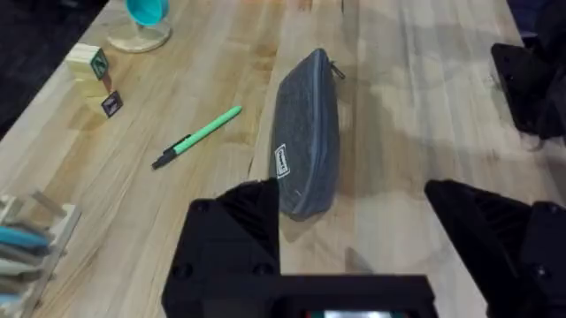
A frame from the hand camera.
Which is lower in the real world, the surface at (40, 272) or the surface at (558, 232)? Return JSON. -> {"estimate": "surface at (40, 272)"}
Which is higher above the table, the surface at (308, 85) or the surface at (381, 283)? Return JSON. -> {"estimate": "surface at (381, 283)"}
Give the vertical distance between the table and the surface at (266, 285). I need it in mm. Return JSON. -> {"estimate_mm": 274}
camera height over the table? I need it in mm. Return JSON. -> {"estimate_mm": 355}
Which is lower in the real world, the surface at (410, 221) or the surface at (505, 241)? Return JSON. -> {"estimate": "surface at (410, 221)"}
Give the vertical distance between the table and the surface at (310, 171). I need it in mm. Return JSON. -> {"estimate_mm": 73}
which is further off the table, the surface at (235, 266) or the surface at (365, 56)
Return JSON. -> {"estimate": "surface at (235, 266)"}
